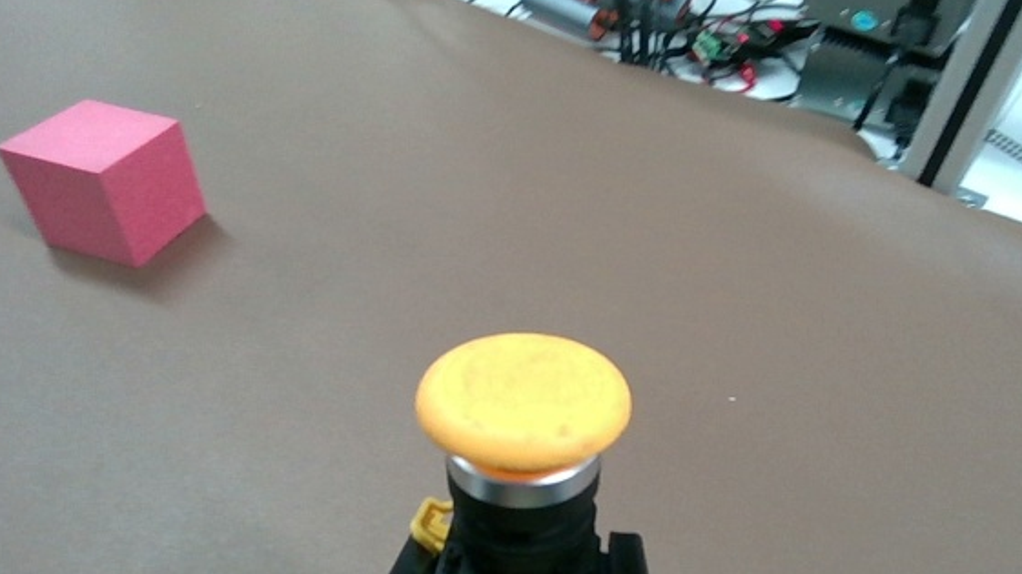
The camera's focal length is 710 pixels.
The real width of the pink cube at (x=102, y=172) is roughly 86 millimeters.
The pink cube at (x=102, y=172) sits 336 millimeters from the camera.
